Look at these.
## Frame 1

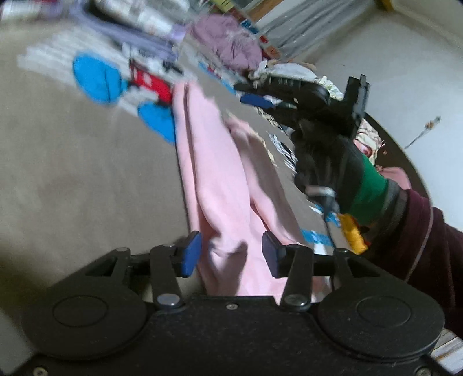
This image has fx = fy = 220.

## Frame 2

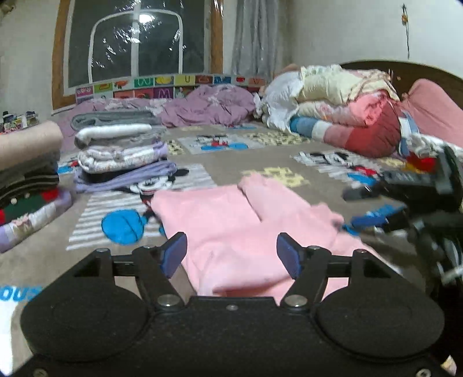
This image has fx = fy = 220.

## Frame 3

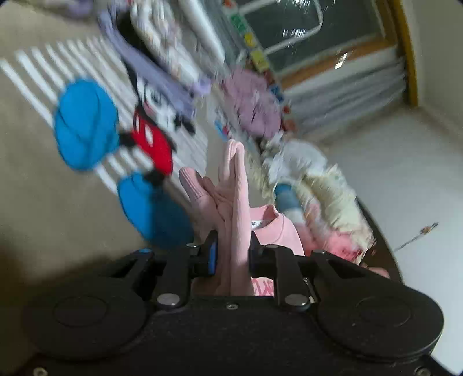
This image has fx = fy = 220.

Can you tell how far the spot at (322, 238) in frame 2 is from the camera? The camera is separated from the spot at (322, 238) in frame 2 by 275 mm.
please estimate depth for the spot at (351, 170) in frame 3 The spot at (351, 170) in frame 3 sits 1741 mm from the camera.
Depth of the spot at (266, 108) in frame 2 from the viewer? The spot at (266, 108) in frame 2 has a depth from the camera of 1410 mm.
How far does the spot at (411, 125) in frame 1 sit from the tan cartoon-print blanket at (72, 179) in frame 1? Between the tan cartoon-print blanket at (72, 179) in frame 1 and the spot at (411, 125) in frame 1, the distance is 1769 mm.
